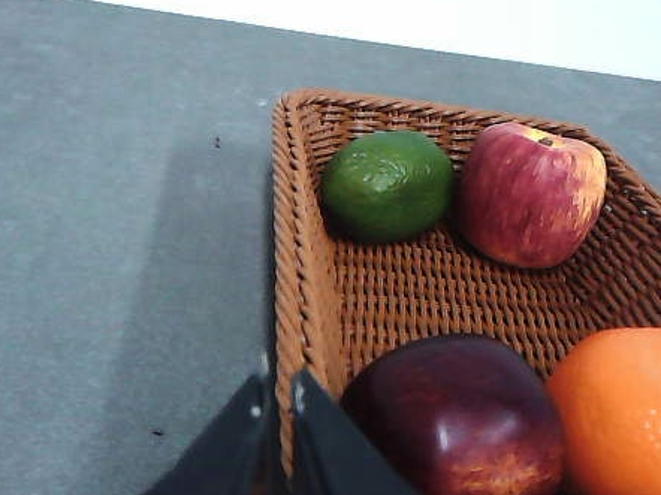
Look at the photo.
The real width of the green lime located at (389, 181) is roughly 0.070 m.
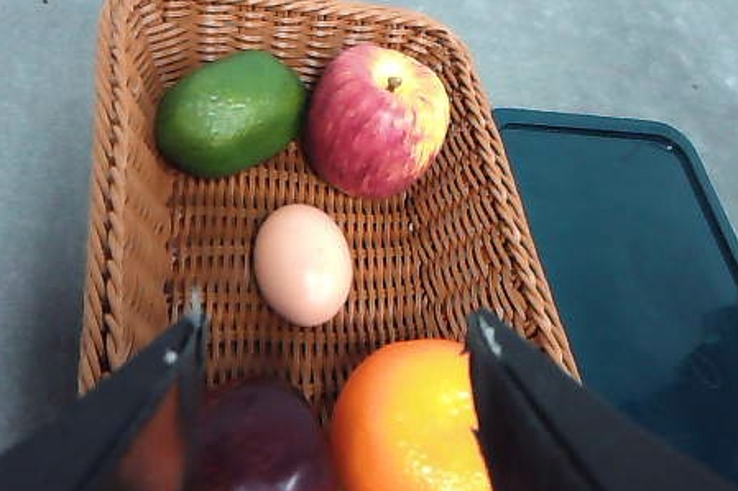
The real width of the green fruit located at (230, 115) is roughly 0.053 m.
